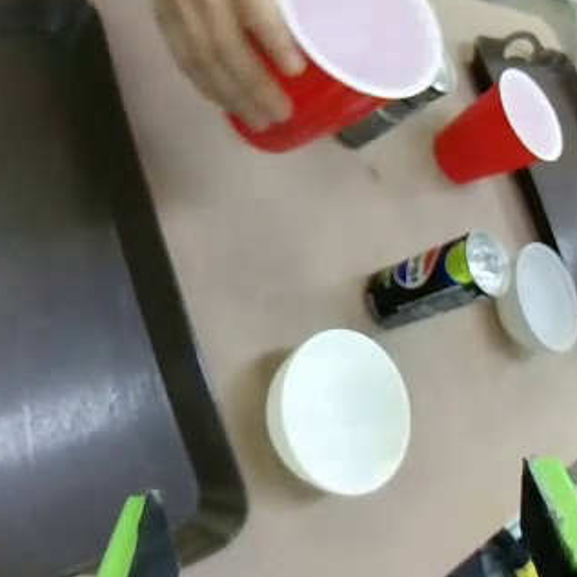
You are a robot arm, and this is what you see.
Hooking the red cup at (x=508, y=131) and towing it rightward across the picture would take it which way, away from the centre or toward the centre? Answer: Away from the centre
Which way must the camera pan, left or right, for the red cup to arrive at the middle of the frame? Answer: Right
